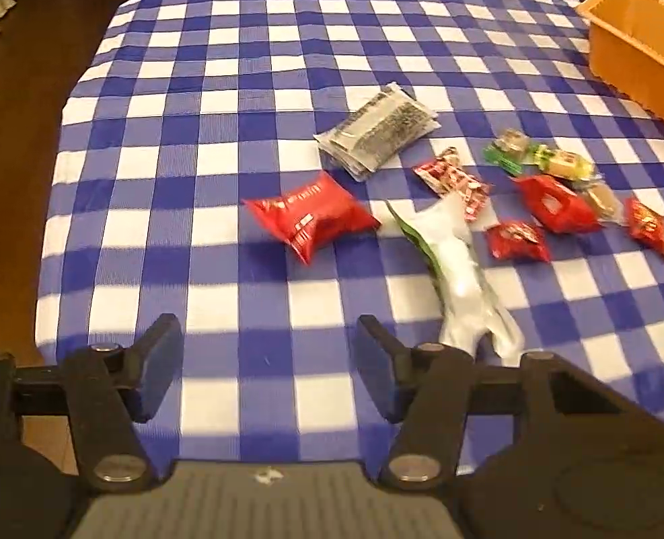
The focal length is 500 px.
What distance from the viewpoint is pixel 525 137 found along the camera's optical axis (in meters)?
0.342

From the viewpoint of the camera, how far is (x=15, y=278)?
42.98 inches

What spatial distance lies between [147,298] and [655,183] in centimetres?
39.1

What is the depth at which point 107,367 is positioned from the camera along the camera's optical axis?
0.092 meters

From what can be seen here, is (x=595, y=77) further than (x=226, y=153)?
Yes

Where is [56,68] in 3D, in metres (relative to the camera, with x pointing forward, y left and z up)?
(1.576, 1.031, 0.742)

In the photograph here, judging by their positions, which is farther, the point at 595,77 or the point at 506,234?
the point at 595,77

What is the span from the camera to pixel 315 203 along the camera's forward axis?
0.897 ft

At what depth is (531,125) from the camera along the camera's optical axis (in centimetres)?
37.1

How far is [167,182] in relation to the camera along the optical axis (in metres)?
0.311

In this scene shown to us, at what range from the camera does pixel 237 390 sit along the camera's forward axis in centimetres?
24.0

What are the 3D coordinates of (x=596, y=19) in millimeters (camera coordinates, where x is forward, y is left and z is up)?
(373, -252, 216)

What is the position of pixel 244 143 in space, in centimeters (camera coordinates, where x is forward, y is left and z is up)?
(33.3, 6.0, 8.6)

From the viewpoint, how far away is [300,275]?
0.281m

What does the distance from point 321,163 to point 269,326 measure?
0.124 m

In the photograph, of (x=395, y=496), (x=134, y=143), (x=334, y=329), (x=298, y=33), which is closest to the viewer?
(x=395, y=496)

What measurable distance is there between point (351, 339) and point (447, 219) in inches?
3.49

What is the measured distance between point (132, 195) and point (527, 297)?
0.833ft

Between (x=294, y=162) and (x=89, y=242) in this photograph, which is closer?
(x=89, y=242)

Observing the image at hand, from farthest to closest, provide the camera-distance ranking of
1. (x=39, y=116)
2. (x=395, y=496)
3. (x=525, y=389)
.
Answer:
(x=39, y=116)
(x=525, y=389)
(x=395, y=496)

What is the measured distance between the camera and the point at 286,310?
268 millimetres

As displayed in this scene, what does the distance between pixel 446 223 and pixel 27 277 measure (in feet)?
3.817
